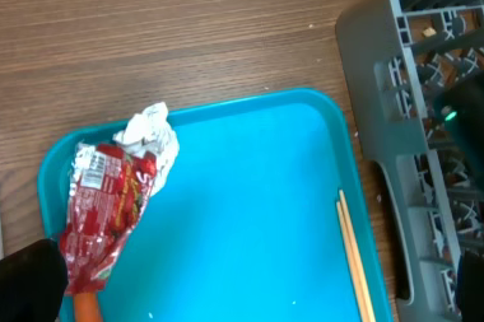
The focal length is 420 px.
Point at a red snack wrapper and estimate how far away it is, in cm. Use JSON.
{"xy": [112, 178], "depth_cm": 35.9}
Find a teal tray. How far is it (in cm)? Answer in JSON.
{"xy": [231, 275], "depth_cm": 40.5}
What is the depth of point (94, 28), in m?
0.406
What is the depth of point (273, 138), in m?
0.437
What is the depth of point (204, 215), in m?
0.407
